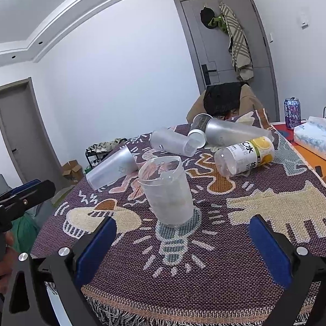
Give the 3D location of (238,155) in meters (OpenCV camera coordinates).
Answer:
(0.153, -0.017, 0.317)

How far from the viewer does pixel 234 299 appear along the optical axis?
0.130m

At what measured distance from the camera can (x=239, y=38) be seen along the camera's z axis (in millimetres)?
1234

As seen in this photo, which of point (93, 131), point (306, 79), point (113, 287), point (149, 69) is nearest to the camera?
point (113, 287)

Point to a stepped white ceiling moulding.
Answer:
(45,34)

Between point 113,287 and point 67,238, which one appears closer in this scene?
point 113,287

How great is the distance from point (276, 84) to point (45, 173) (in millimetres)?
3545

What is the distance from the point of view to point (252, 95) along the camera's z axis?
0.860 metres

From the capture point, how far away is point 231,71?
5.069 feet

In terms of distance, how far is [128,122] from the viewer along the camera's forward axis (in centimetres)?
210.5

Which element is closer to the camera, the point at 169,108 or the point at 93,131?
the point at 169,108

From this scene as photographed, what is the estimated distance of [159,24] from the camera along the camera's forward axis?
1449mm

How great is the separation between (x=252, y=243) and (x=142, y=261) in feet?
0.536

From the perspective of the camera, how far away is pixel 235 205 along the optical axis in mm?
267

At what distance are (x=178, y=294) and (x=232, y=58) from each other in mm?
1926

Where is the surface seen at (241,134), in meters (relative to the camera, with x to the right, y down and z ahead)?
(0.215, -0.081, 0.424)

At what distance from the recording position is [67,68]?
1880 mm

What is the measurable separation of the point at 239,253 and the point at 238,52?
1792 mm
